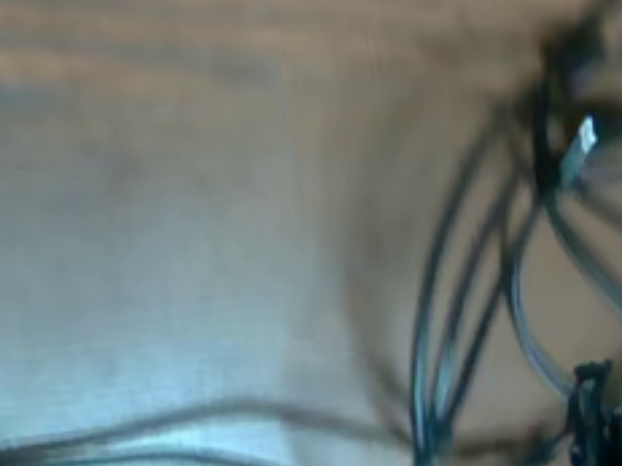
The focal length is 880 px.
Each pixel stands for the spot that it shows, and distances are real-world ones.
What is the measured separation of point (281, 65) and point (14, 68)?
9.3cm

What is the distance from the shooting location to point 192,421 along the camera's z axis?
32.8 centimetres

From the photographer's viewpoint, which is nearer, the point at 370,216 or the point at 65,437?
the point at 65,437

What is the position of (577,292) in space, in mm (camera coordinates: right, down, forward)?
(110, 24, 369)

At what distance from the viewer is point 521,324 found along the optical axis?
363 millimetres

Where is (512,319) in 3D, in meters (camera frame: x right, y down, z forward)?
(0.081, 0.034, 0.362)

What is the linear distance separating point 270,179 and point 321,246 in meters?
0.03

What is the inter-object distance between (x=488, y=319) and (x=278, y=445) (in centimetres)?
9.7

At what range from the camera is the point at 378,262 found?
13.36 inches

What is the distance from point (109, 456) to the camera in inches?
12.60

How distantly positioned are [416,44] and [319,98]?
44mm

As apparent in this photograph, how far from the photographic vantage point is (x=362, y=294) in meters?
0.34

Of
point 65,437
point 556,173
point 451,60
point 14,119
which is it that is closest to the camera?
point 14,119

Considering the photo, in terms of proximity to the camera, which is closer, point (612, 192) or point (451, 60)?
point (451, 60)

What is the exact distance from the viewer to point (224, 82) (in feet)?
1.01

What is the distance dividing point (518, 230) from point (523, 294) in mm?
27

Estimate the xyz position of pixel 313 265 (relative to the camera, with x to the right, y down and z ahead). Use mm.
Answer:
(1, 11, 331)

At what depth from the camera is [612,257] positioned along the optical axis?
1.219 ft

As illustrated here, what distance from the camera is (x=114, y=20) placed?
0.963 ft

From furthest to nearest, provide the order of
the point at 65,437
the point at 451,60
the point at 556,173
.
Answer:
1. the point at 556,173
2. the point at 451,60
3. the point at 65,437

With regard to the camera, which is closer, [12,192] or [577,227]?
[12,192]

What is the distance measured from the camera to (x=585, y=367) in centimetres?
36.9

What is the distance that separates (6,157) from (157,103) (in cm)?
5.4
